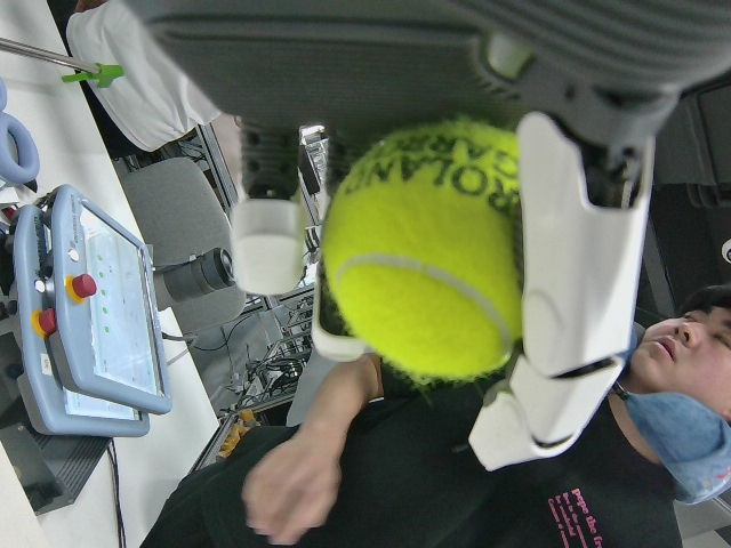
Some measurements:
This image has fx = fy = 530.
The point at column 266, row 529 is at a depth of 60 cm.
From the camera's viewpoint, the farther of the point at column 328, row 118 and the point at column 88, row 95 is the point at column 88, row 95.
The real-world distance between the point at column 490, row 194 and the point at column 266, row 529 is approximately 60 cm.
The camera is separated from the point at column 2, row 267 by 62 cm.
